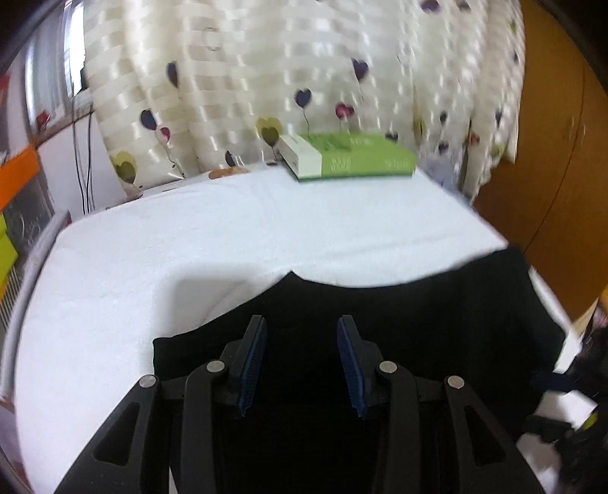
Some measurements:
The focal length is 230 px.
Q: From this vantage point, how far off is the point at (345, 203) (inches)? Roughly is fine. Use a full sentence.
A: Seen from the camera, the point at (345, 203) lies at a depth of 13 in.
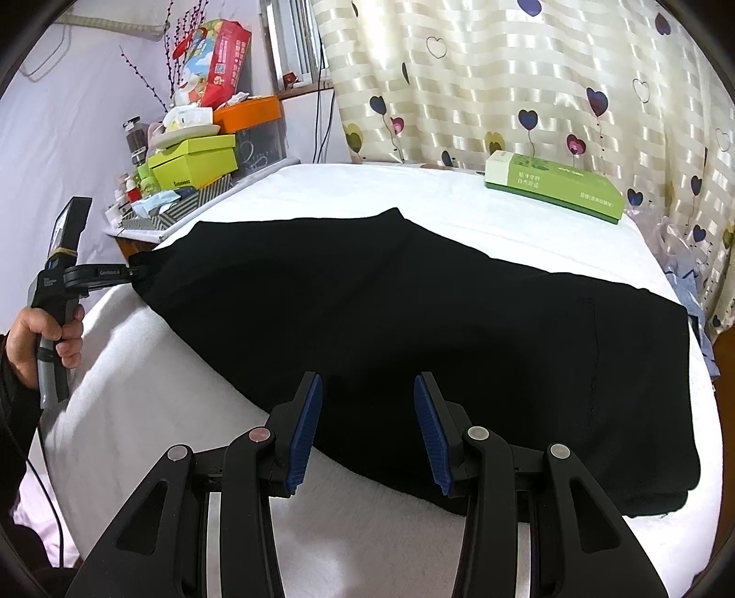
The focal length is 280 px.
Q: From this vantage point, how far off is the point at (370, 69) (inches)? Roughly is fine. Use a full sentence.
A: Seen from the camera, the point at (370, 69) lies at a depth of 17 in.
